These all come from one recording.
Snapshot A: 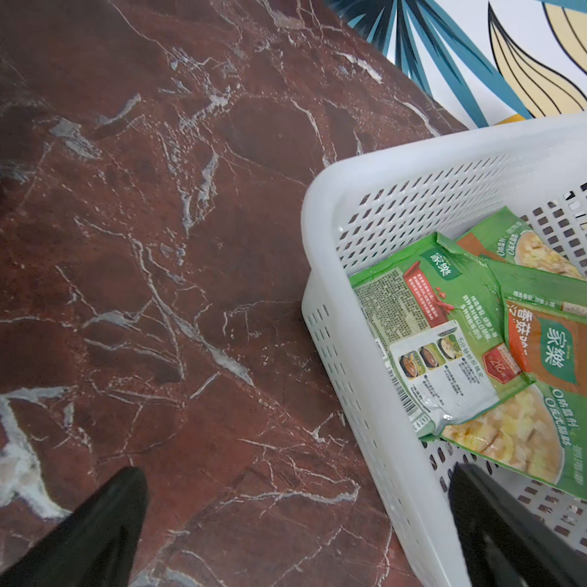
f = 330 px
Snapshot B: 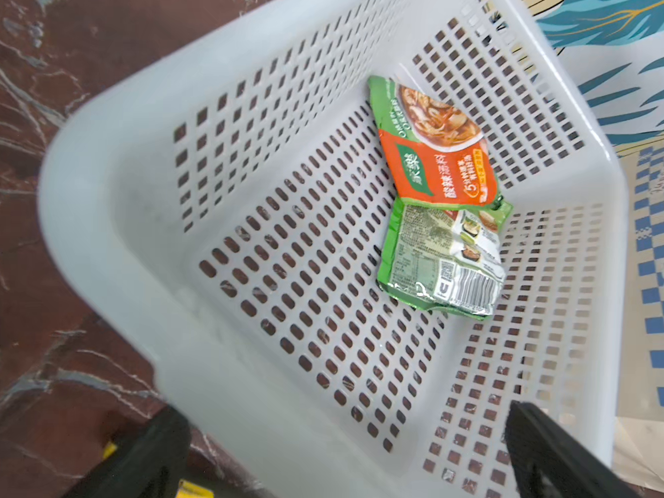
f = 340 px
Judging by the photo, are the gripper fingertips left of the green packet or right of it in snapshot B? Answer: Left.
